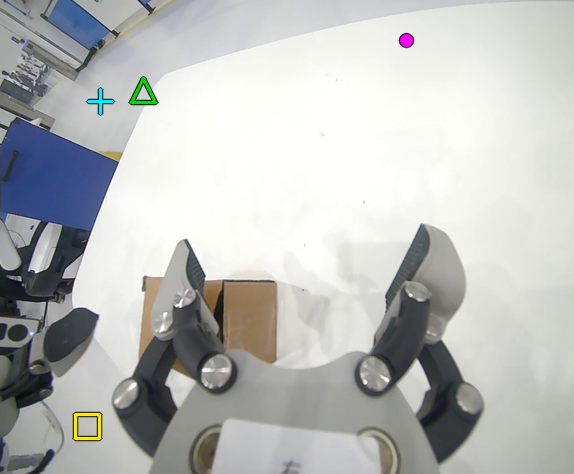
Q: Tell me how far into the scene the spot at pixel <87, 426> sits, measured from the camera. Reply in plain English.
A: It's roughly 116.2 cm from the lens.
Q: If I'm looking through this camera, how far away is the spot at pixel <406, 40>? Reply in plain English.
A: Roughly 24.5 cm.
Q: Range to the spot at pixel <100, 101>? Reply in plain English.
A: The camera is 282.5 cm from the spot at pixel <100, 101>.
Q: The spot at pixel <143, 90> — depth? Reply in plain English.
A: Maybe 221.1 cm.
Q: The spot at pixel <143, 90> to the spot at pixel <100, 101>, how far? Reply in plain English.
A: Around 132.2 cm, point to point.
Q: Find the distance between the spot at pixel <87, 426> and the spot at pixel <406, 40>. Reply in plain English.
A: My estimate is 225.4 cm.
